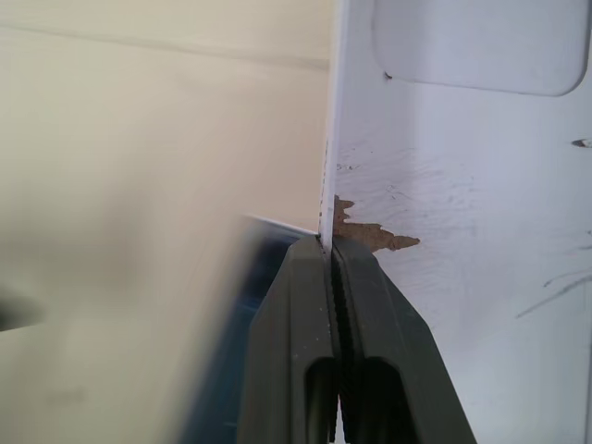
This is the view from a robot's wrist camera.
The point at x=452, y=77 has a depth from the camera of 0.134 m.
The estimated distance from the point at x=445, y=89 to the point at x=532, y=322 is 0.089 m.
From the viewpoint of this photo, the point at x=532, y=322 is 0.126 m away.
Measured from the camera, the point at x=425, y=67 is 0.134 m away.
The z-distance from the camera to the point at x=466, y=147 is 0.129 m.
Measured from the camera, the point at x=480, y=295 is 0.122 m away.
Going straight from the point at x=480, y=295 to the point at x=425, y=67 covers 0.084 m.
The camera sees the point at x=445, y=89 at a depth of 0.133 m.
